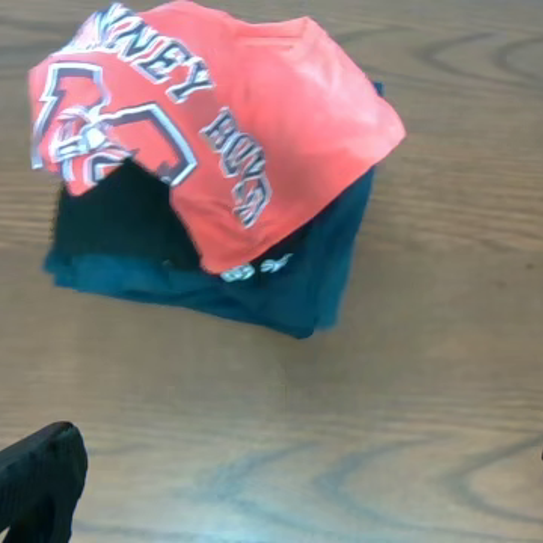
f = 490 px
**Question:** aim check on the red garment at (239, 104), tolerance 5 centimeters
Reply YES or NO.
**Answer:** NO

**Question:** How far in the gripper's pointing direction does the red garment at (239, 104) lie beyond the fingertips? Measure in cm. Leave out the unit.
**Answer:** 32.7

